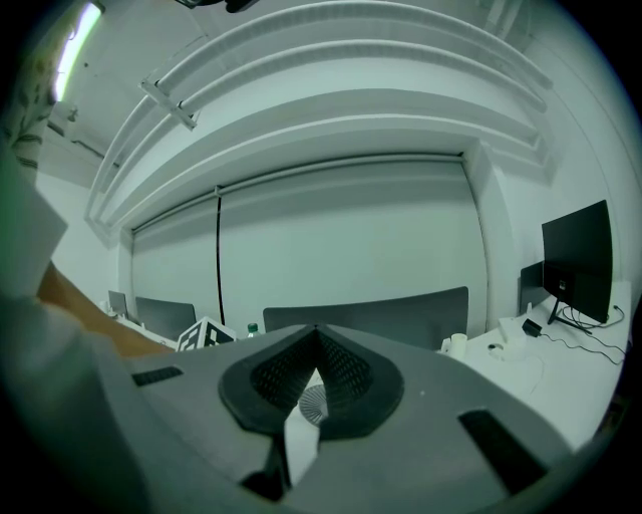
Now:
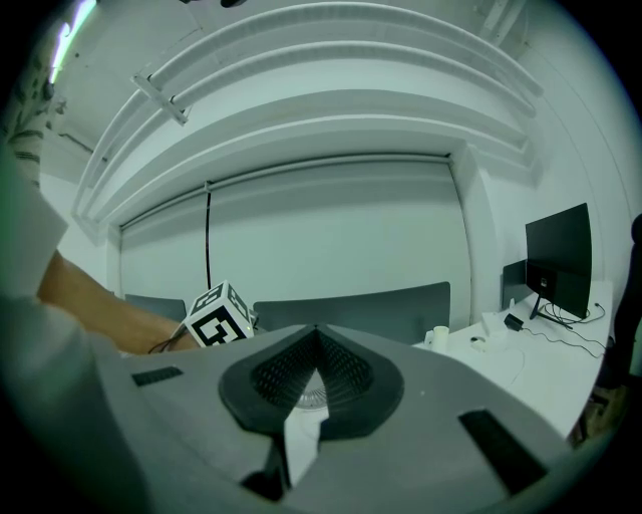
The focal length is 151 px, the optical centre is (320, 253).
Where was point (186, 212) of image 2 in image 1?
[196, 216]
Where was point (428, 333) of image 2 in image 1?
[445, 341]
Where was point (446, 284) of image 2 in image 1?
[464, 289]
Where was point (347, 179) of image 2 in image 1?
[359, 180]
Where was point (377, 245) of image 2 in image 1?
[391, 248]
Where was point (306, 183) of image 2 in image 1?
[317, 185]
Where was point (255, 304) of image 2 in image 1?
[265, 310]
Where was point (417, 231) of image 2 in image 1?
[433, 233]
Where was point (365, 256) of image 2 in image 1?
[379, 260]
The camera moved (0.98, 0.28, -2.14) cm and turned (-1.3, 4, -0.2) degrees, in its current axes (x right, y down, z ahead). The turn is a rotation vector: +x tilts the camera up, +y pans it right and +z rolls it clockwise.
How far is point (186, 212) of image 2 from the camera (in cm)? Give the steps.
Match in image 1: (196, 216)
Lens distortion: too large to triangulate
Estimated depth ≈ 93.4 cm
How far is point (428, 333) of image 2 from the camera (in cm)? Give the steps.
Match in image 1: (445, 341)
Lens distortion: too large to triangulate
Estimated depth ≈ 49.3 cm
